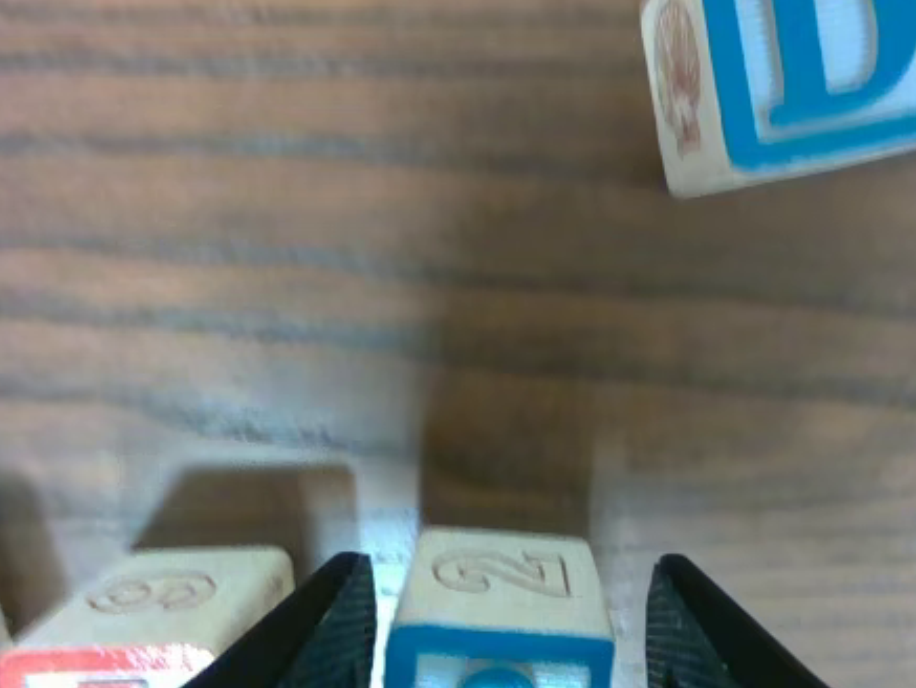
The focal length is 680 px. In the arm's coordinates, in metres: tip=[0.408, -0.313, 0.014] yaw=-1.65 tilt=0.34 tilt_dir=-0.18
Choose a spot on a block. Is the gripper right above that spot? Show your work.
Block: at (502, 642)
Spot straight below the gripper: (496, 590)
Offset right in the picture ≈ 0.000 m
Offset up in the picture ≈ -0.003 m
Picture right, in the arm's axes = (cos(yaw), sin(yaw)) = (cos(-1.65), sin(-1.65)) = (-0.079, -0.997)
Picture up, in the arm's axes = (-sin(yaw), cos(yaw)) = (0.997, -0.079)
Move = offset right × picture right + offset up × picture up = 0.000 × (-0.079, -0.997) + (-0.003) × (0.997, -0.079) = (-0.003, 0.000) m
Target = tip + move = (0.408, -0.313) + (-0.003, 0.000) = (0.405, -0.313) m
Distance to move = √((-0.003)² + 0.000²) = 0.003 m
Lined up (within 0.02 m)? 0.003 < 0.02, so yes
